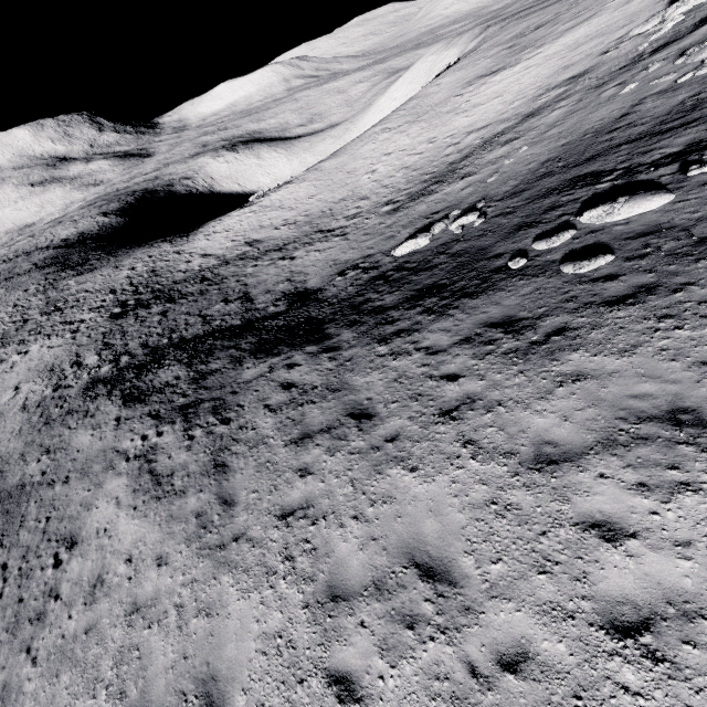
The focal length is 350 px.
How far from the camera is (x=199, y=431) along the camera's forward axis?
12836 mm

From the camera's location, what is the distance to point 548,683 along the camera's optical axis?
3957 millimetres

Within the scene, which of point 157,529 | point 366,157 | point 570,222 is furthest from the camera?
point 366,157

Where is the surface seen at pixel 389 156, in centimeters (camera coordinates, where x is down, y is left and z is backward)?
(-2053, -374, -3681)

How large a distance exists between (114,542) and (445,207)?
20.8 m

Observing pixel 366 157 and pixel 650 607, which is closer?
pixel 650 607

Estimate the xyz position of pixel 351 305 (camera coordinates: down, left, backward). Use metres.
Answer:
(-2.08, 0.07, -15.30)

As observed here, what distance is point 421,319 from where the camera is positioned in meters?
11.0

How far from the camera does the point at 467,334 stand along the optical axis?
9141 millimetres

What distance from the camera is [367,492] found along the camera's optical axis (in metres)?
7.07

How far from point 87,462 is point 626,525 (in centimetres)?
1820

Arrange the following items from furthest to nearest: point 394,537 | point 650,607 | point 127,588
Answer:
point 127,588 → point 394,537 → point 650,607

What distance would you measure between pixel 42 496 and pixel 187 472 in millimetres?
8171

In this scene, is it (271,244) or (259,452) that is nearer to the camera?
(259,452)

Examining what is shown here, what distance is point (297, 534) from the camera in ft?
23.7

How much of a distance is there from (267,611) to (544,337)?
7.64 metres

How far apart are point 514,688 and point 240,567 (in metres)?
5.39

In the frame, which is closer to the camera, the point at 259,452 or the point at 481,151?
the point at 259,452

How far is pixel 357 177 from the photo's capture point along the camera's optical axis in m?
37.8

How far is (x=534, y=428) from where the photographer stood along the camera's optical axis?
244 inches

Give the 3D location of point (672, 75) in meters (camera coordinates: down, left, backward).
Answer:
(-12.17, -13.96, -15.48)

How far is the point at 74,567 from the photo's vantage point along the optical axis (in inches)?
404

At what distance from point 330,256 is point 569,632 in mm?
22809
